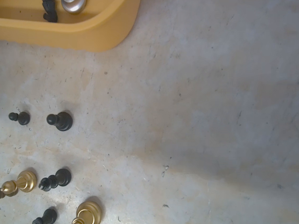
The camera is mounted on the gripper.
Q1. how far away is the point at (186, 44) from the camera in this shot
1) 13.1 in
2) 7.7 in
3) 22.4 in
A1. 2)

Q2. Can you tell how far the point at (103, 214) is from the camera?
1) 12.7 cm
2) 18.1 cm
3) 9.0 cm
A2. 2)

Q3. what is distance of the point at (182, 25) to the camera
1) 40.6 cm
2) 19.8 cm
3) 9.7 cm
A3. 2)

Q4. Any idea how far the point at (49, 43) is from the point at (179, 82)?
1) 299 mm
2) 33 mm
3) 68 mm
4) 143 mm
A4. 4)

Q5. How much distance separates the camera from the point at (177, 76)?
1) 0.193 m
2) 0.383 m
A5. 1)

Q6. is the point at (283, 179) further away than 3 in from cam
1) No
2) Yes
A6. 2)

